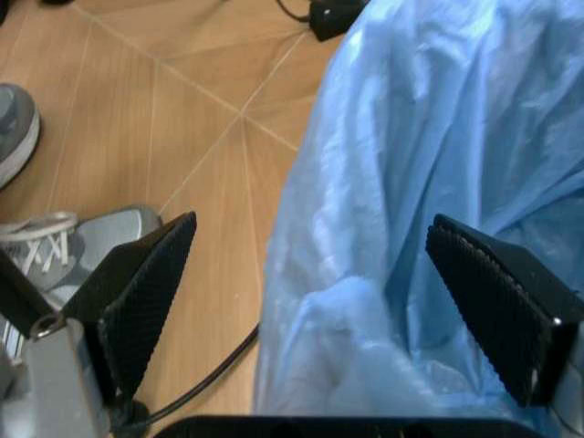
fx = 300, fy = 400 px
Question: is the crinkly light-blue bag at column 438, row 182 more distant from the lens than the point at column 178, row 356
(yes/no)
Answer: No.

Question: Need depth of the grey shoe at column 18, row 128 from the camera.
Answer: Approximately 42.4 cm.

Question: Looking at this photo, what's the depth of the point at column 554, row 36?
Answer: Approximately 15.0 cm.

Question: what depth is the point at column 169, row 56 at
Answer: Approximately 52.5 cm.

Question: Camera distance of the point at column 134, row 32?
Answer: Approximately 55.8 cm.

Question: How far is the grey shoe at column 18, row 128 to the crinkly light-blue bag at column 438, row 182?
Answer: Approximately 55.0 cm.

